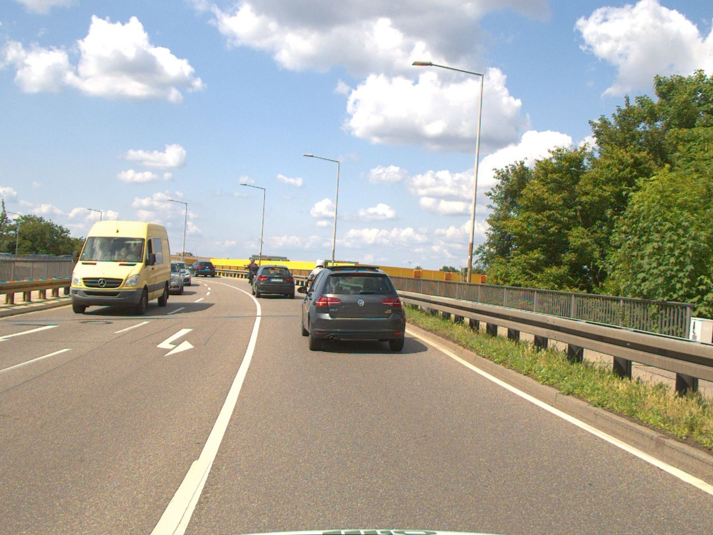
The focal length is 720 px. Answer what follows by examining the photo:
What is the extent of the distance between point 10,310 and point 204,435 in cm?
1504

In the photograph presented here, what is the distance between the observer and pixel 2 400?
7.78 metres

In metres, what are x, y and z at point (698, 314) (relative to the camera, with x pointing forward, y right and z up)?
(13.83, 6.51, -0.85)

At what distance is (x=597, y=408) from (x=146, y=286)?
613 inches

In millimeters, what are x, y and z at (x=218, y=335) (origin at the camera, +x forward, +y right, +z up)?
(15140, -2917, -1371)

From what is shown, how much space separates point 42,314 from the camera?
19526mm

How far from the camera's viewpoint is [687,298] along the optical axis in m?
12.6

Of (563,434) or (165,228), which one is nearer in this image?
(563,434)

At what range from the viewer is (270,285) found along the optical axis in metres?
30.4

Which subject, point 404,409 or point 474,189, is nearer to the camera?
point 404,409

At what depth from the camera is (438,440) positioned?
6414mm

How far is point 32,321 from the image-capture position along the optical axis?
57.1 feet

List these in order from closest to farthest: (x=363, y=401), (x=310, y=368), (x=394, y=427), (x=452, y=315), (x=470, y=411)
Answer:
(x=394, y=427), (x=470, y=411), (x=363, y=401), (x=310, y=368), (x=452, y=315)

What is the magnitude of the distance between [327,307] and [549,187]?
15229 millimetres

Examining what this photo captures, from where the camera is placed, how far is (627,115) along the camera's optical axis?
24089 millimetres

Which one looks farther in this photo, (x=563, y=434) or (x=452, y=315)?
(x=452, y=315)

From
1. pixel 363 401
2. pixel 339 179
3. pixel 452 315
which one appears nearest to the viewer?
pixel 363 401

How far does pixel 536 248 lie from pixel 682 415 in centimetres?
1973

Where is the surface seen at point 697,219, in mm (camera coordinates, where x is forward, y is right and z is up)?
(13166, 6168, 836)

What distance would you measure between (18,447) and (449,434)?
145 inches

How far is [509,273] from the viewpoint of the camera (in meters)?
25.6

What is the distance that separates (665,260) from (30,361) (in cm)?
1058

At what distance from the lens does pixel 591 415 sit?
7476 mm
